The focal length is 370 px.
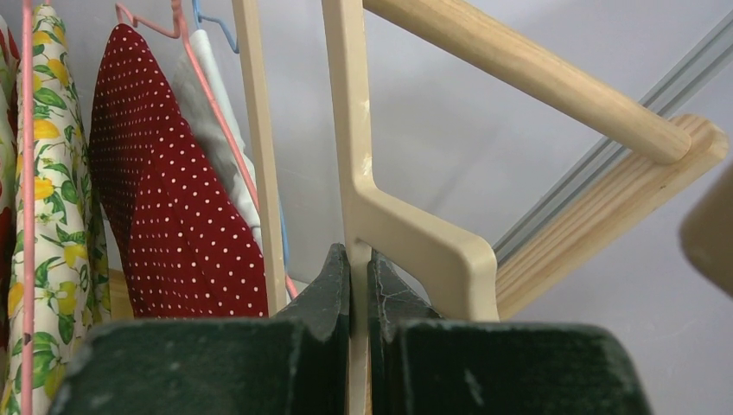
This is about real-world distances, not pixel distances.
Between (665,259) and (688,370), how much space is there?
120 millimetres

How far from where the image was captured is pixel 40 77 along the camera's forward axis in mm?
307

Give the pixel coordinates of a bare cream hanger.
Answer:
(415,246)

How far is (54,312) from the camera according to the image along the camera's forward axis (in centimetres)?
22.8

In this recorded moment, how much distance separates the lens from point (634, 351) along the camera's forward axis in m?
0.43

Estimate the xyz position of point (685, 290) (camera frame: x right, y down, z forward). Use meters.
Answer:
(0.346, 0.087, 0.399)

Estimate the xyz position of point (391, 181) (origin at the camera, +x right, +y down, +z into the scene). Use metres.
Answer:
(0.043, -0.045, 0.601)

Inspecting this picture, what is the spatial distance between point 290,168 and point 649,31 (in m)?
0.51

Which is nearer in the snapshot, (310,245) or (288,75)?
(288,75)

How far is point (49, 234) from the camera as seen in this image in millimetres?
249

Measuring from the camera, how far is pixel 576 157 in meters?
0.57

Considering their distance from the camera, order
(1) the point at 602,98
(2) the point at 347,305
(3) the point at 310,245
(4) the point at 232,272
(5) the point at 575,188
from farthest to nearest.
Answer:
(3) the point at 310,245
(5) the point at 575,188
(4) the point at 232,272
(1) the point at 602,98
(2) the point at 347,305

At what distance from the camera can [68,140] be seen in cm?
29.6

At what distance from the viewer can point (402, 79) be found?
498 mm

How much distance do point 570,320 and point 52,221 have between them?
1.918ft

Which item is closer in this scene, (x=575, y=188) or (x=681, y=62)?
(x=681, y=62)

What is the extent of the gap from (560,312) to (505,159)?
238 mm

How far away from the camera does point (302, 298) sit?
91mm
